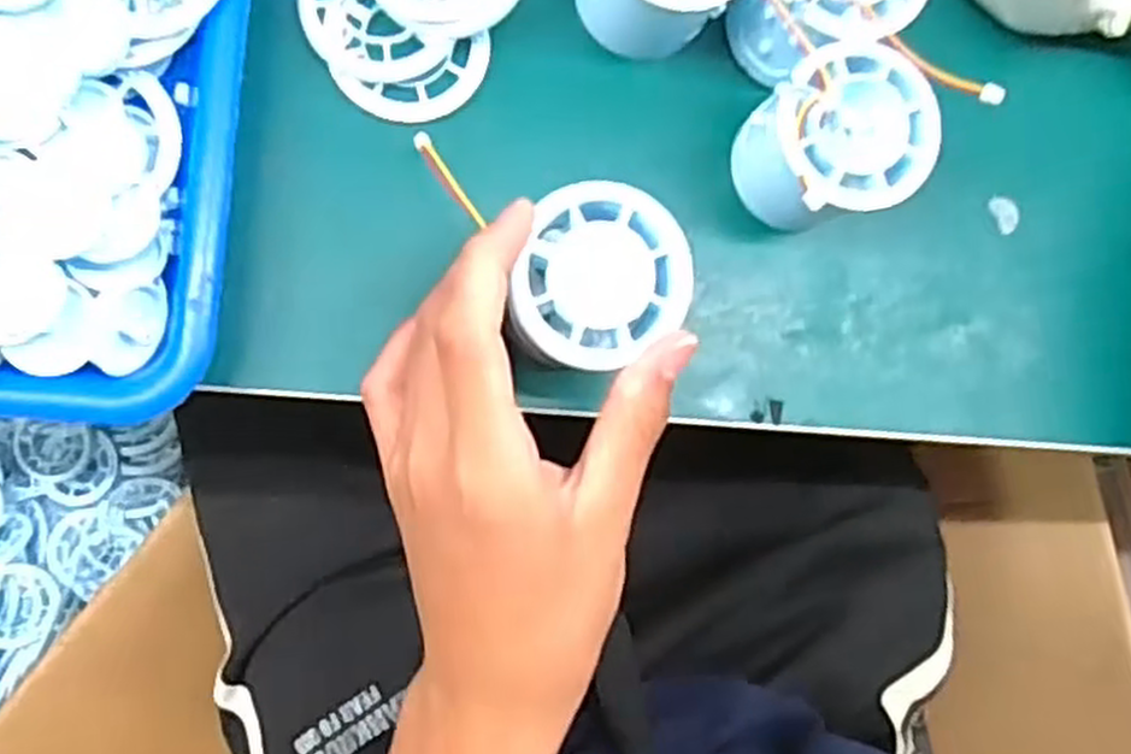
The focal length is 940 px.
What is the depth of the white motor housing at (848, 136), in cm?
33.4
